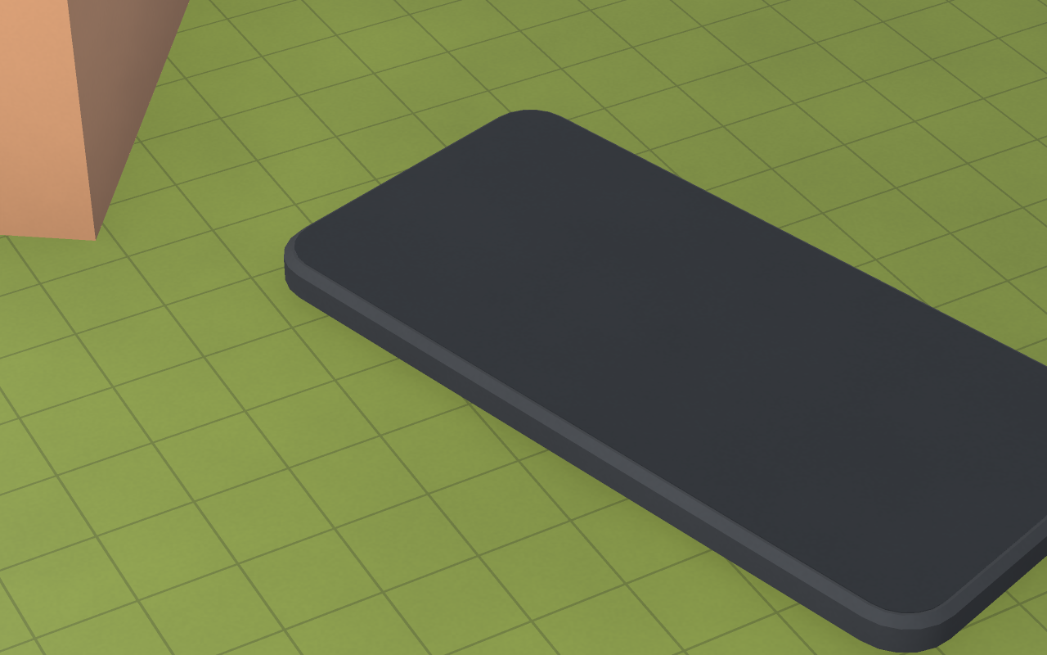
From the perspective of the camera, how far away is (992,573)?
1.340ft

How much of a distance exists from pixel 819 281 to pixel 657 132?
6.7 centimetres

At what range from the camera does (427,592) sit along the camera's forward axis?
415 millimetres

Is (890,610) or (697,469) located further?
(697,469)

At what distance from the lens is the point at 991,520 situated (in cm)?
41.7

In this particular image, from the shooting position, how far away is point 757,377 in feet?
1.463

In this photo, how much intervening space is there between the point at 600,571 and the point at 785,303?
0.231 ft

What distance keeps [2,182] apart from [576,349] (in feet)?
0.380

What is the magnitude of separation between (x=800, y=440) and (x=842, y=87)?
12.5 centimetres

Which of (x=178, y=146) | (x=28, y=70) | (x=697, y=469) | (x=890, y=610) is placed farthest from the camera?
(x=178, y=146)

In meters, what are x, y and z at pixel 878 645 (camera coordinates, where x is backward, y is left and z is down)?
(-0.403, -0.055, 0.049)

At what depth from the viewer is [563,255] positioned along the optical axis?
474 millimetres

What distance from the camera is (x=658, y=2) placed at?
0.562 metres

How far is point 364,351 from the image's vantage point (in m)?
0.464

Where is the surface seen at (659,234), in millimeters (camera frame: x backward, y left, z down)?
(-479, -25, -17)

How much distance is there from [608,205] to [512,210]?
18 millimetres

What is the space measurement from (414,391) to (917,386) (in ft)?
0.287

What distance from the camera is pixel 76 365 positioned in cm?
46.1

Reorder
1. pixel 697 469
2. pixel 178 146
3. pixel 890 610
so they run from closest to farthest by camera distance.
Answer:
1. pixel 890 610
2. pixel 697 469
3. pixel 178 146

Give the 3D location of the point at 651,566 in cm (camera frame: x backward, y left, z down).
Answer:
(-42.0, -2.1, 3.9)

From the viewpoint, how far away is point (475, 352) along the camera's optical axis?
451mm

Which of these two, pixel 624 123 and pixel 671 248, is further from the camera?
pixel 624 123
